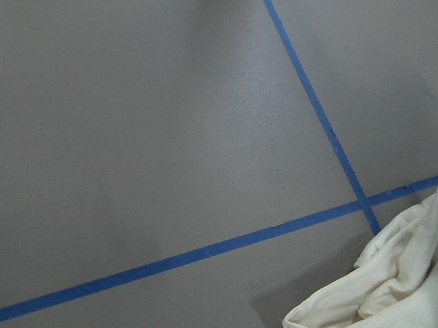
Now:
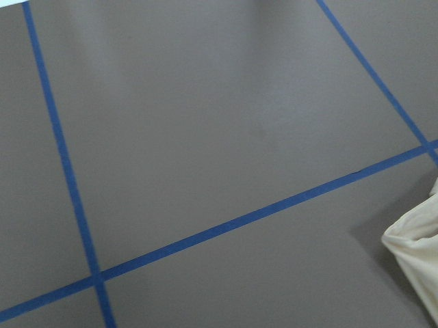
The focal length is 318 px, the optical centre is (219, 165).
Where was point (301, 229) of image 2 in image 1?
[194, 295]
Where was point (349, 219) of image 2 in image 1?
[255, 285]
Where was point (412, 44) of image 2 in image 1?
[369, 76]
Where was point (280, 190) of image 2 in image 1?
[179, 241]
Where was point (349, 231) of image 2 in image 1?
[252, 302]
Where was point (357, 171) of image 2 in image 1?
[277, 225]
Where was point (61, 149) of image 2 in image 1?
out of view
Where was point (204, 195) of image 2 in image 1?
[81, 238]
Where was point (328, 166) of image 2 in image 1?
[243, 215]
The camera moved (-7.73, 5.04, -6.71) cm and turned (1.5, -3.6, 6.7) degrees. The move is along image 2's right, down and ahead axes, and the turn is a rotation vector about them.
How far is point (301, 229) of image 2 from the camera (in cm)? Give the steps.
Match in image 1: (194, 295)
Lens distortion: small
With the camera's turn undone = (194, 295) rotated by (-1.5, 3.6, -6.7) degrees = (230, 305)
Disparity in y = 305 - 229 = 76 px
Pixels from centre = 305 - 165 = 140 px
Depth = (focal length × move down - pixels from centre × move ahead) / disparity = (318 × 5.04 - 140 × (-6.71)) / 76 = (1602.72 - (-939.4)) / 76 = 2542.12 / 76 = 33.4 cm
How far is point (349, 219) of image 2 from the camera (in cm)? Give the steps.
Match in image 1: (255, 285)
Lens distortion: small
With the camera's turn undone = (255, 285) rotated by (-1.5, 3.6, -6.7) degrees = (290, 290)
Disparity in y = 290 - 219 = 71 px
Pixels from centre = 290 - 165 = 125 px
Depth = (focal length × move down - pixels from centre × move ahead) / disparity = (318 × 5.04 - 125 × (-6.71)) / 71 = (1602.72 - (-838.75)) / 71 = 2441.47 / 71 = 34.4 cm
